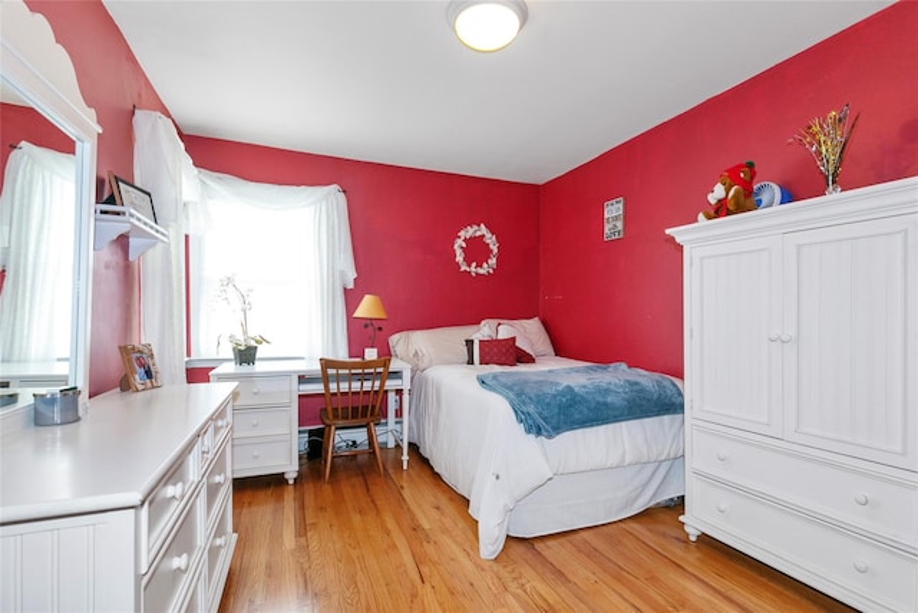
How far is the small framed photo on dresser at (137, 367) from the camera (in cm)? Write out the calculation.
Opposite edges: (139, 343), (139, 391)
Real size: about 20.4 cm
Size in pixels = 391 - 343 = 48 px
Focal length: about 450 px
Distance = focal length * real size / size in pixels = 450 * 20.4 / 48 = 191.2 cm
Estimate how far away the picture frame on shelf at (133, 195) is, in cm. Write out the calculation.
Opposite edges: (109, 173), (156, 224)
Real size: about 30.4 cm
Size in pixels = sqrt((156 - 109)^2 + (224 - 173)^2) = 69 px
Distance = focal length * real size / size in pixels = 450 * 30.4 / 69 = 198.3 cm
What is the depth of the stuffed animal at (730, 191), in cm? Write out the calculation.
Opposite edges: (752, 161), (698, 221)
Real size: about 40.5 cm
Size in pixels = sqrt((752 - 698)^2 + (221 - 161)^2) = 81 px
Distance = focal length * real size / size in pixels = 450 * 40.5 / 81 = 225.0 cm
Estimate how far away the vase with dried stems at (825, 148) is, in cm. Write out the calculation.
Opposite edges: (799, 129), (840, 190)
Real size: about 31.0 cm
Size in pixels = sqrt((840 - 799)^2 + (190 - 129)^2) = 73 px
Distance = focal length * real size / size in pixels = 450 * 31.0 / 73 = 191.1 cm
